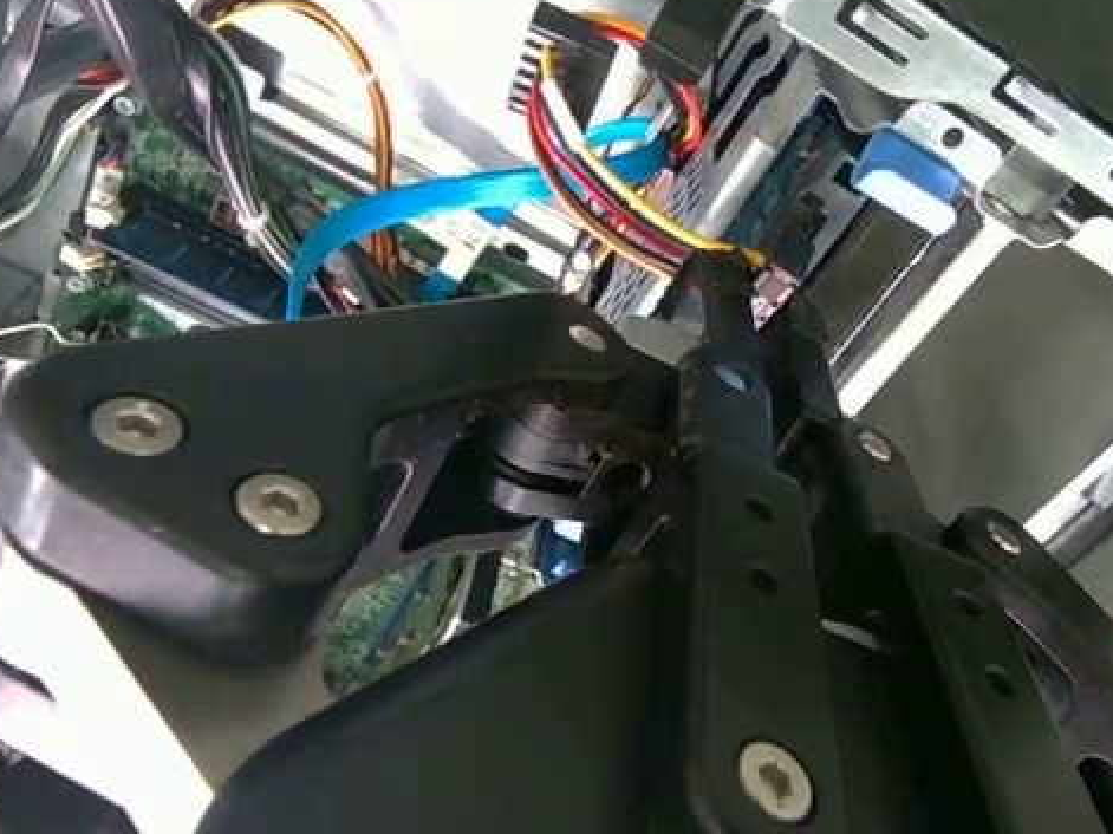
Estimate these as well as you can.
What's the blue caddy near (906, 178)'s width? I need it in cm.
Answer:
1.1
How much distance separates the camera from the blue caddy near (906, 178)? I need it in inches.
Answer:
5.5
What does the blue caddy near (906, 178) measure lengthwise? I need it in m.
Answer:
0.017
